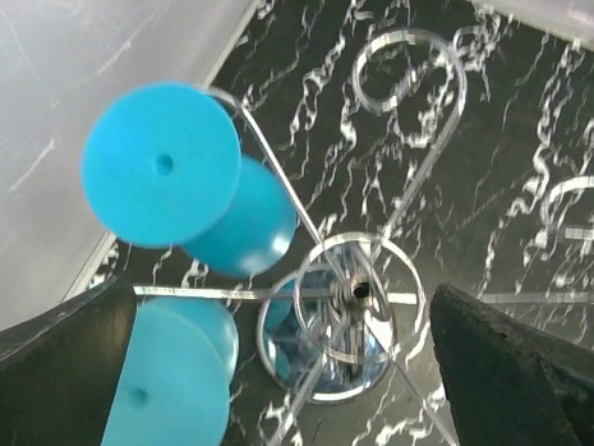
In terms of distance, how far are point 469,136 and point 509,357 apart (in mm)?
525

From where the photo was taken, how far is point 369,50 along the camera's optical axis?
1.989 feet

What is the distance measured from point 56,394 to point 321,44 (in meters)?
0.582

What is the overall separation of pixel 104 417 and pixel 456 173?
51.1cm

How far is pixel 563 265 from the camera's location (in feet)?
1.773

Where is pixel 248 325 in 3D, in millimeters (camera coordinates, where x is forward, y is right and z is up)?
(528, -51, -108)

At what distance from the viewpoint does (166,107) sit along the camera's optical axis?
228 mm

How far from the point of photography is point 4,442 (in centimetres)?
8.0

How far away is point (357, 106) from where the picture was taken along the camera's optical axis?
0.593 metres

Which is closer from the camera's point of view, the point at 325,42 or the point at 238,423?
the point at 238,423

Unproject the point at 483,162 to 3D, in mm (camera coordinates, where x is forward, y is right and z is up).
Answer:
(572, 211, 68)

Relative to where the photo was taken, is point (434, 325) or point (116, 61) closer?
point (434, 325)

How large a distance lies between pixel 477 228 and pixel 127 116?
1.408 ft

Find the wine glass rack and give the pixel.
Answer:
(327,345)

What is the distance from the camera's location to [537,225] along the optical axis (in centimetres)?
55.2

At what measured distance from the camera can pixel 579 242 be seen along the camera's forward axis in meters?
0.547

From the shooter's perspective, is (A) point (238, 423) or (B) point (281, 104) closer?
(A) point (238, 423)

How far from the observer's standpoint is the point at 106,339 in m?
0.127
